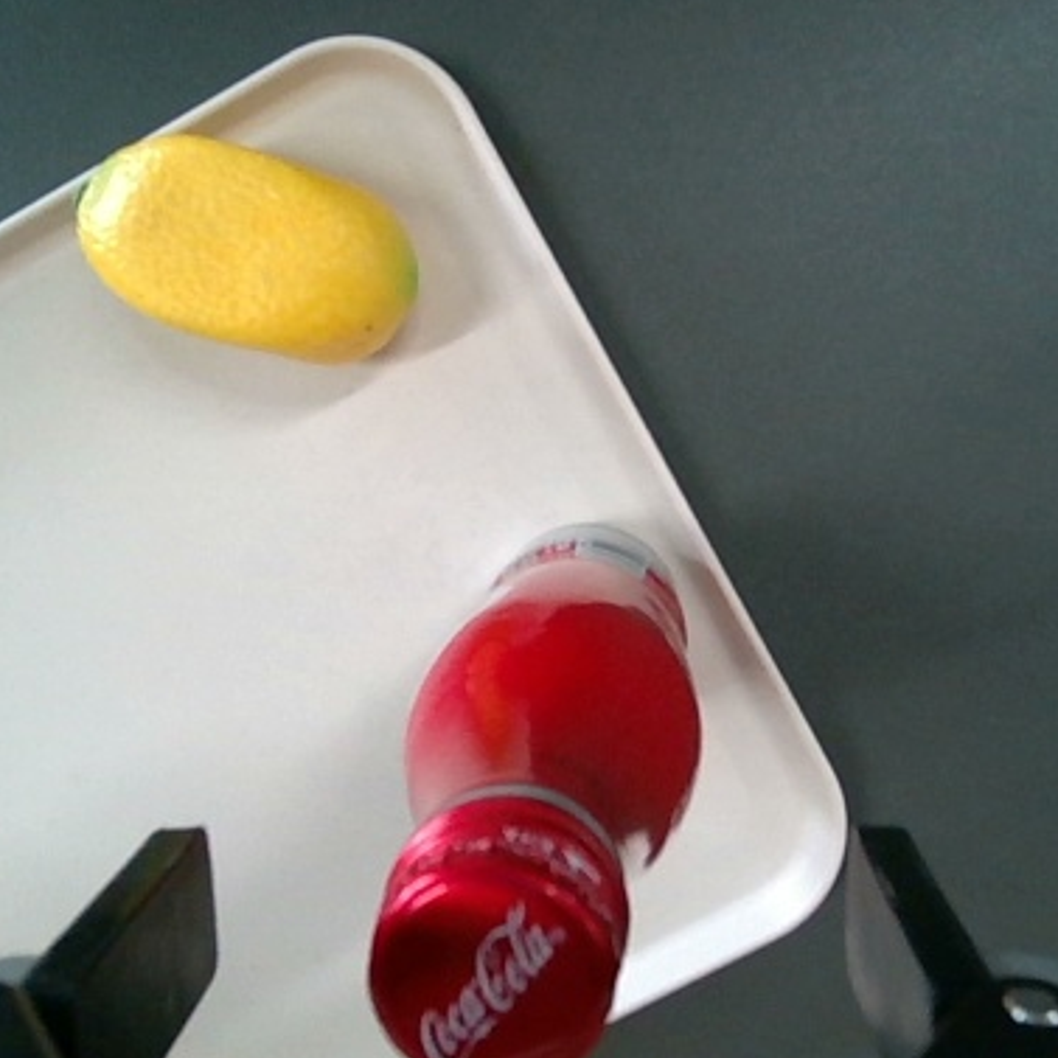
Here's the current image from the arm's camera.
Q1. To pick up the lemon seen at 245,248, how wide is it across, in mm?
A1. Around 45 millimeters across.

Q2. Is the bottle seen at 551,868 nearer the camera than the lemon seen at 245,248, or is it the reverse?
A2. That would be the bottle.

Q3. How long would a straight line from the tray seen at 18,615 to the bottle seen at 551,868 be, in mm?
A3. roughly 233 millimeters

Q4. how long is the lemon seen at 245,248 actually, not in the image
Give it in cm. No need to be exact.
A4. Probably 8 centimeters.

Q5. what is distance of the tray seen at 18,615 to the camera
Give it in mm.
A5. The tray seen at 18,615 sits about 301 millimeters away.

